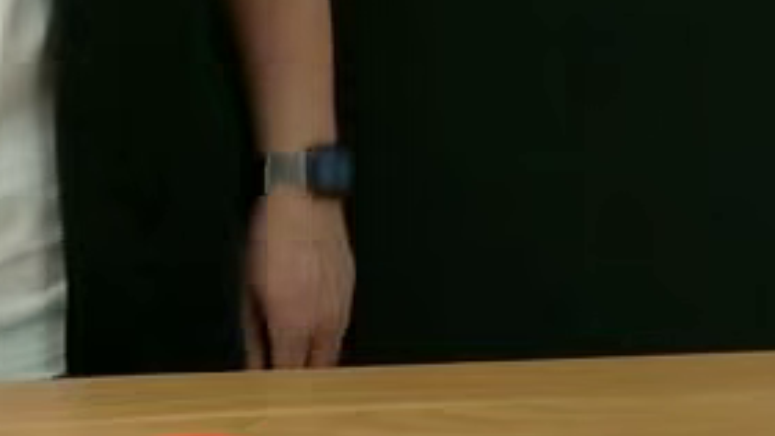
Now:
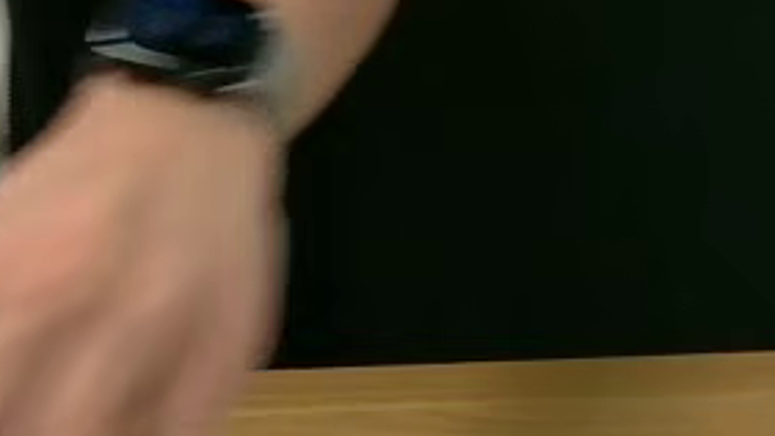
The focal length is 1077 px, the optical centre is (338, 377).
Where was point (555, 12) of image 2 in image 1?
[556, 12]
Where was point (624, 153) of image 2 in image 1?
[625, 153]
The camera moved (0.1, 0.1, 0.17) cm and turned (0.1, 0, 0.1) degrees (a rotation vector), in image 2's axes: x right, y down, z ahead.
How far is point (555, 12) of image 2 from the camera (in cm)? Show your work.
Match in image 1: (556, 12)
Lens distortion: small
With the camera's turn undone = (556, 12) rotated by (-0.1, 0, -0.1) degrees = (555, 14)
Shift in y = 14 - 12 = 2 px, too small to triangulate
Depth by eye ~ 84.6 cm
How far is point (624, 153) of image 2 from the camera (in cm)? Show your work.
Match in image 1: (625, 153)
Lens distortion: small
With the camera's turn undone = (625, 153) rotated by (-0.1, 0, -0.1) degrees = (625, 154)
Shift in x = 625 - 624 = 1 px, too small to triangulate
Depth by eye ~ 89.6 cm
